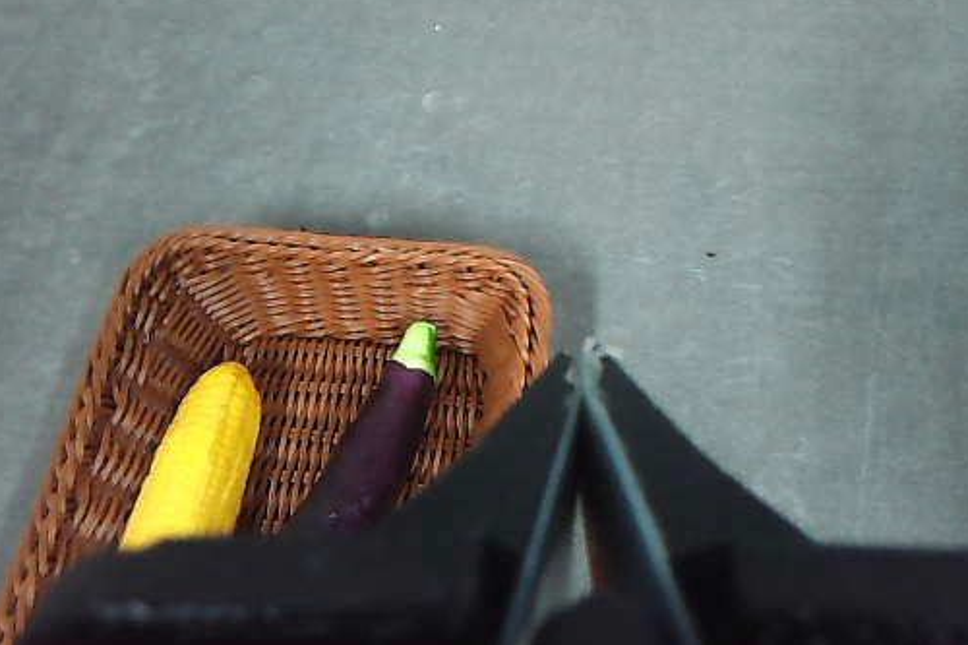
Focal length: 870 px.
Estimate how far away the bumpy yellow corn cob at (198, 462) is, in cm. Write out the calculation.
Actual size ≈ 3.8 cm
Edges: (159, 447), (244, 481)
Size in pixels = sqrt((244 - 159)^2 + (481 - 447)^2) = 92 px
Distance from the camera = focal length * actual size / size in pixels = 870 * 3.8 / 92 = 35.9 cm
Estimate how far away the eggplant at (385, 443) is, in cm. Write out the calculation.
Actual size ≈ 3.1 cm
Edges: (351, 422), (411, 459)
Size in pixels = sqrt((411 - 351)^2 + (459 - 422)^2) = 70 px
Distance from the camera = focal length * actual size / size in pixels = 870 * 3.1 / 70 = 38.5 cm
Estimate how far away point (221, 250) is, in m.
0.40
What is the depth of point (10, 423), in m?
0.42
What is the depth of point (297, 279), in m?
0.40
